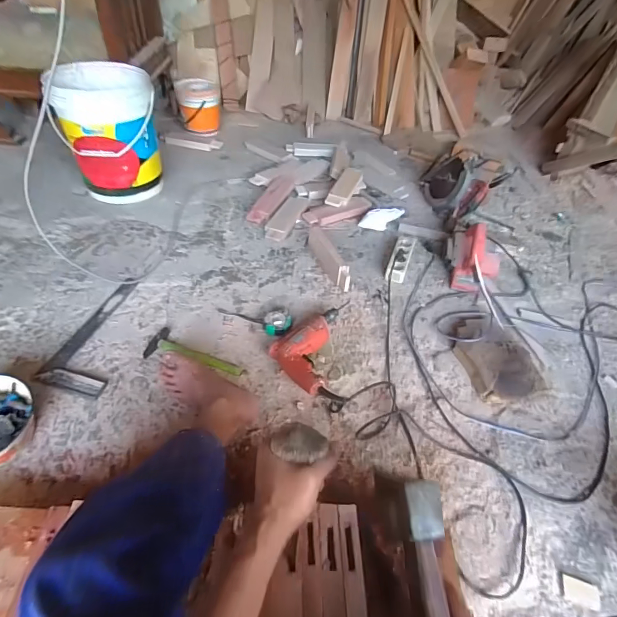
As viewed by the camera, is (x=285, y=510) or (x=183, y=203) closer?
(x=285, y=510)

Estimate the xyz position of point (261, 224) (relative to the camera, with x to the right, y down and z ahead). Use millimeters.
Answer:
(-164, -294, 1323)

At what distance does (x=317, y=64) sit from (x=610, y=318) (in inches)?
69.92

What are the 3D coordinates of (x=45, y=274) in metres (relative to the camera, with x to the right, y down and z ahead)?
(-0.740, -0.096, 1.067)

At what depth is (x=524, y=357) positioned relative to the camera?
0.932 meters

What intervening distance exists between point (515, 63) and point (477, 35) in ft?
0.885

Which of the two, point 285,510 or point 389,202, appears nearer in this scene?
point 285,510

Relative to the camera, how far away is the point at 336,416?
83.5cm

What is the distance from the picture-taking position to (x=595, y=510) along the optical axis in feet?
2.415

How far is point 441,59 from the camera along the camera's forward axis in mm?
2037

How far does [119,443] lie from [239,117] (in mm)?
1683

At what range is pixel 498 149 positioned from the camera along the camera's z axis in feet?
6.270

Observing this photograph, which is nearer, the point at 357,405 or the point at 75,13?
the point at 357,405

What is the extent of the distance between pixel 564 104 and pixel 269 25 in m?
1.572

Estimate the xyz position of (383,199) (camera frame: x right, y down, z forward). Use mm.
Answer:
(293, -423, 1473)

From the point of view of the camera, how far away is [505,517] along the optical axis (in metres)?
0.714

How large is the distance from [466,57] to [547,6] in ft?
1.863

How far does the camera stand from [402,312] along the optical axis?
1.063m

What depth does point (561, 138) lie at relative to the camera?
1.854 metres

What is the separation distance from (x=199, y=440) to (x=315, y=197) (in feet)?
3.436

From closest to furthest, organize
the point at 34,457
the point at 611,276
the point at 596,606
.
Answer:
1. the point at 596,606
2. the point at 34,457
3. the point at 611,276

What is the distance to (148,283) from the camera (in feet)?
3.490

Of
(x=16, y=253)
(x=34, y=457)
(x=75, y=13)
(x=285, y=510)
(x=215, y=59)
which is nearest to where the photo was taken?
(x=285, y=510)
